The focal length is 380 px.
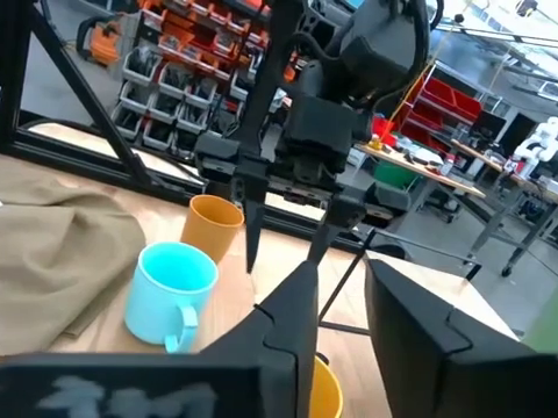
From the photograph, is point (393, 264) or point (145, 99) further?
point (145, 99)

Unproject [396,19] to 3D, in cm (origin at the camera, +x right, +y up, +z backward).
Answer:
(8.9, 14.4, -27.6)

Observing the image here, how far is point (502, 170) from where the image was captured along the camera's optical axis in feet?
10.684

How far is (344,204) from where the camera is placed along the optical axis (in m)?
0.300

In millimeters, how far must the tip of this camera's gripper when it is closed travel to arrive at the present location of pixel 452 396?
56

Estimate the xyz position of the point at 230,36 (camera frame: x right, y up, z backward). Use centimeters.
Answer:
(-26.5, 96.3, -210.3)

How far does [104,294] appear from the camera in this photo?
0.443 metres

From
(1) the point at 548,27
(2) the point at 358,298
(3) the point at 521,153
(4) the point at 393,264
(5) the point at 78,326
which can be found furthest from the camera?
(1) the point at 548,27

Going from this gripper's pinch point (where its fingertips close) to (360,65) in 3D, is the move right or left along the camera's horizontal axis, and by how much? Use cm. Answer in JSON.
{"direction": "right", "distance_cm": 4.4}

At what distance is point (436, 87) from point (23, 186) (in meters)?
4.859

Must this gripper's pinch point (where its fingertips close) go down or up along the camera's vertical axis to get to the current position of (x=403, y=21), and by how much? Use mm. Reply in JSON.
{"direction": "up", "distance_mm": 162}

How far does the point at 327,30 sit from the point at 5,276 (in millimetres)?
413

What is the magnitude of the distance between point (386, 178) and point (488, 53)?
8.489 ft

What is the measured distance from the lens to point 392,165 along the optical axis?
4204 mm

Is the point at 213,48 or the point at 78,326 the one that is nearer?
the point at 78,326

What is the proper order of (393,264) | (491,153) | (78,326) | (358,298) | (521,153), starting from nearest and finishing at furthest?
(78,326), (393,264), (358,298), (521,153), (491,153)

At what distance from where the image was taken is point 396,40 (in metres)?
0.274

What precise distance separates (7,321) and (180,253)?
173 millimetres

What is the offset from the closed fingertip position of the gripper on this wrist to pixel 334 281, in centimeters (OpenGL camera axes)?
(8.6, -11.6, -58.3)

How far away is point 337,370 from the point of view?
1.634 feet

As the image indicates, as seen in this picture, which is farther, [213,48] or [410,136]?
[410,136]

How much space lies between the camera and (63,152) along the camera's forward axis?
666 millimetres

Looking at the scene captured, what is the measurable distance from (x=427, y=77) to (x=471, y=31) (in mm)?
1089

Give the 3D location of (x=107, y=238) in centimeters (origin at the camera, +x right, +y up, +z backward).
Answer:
(-22.3, -3.9, -50.2)

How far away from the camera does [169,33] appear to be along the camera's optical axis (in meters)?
2.107

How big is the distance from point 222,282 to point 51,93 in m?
2.887

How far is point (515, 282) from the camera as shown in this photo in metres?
3.494
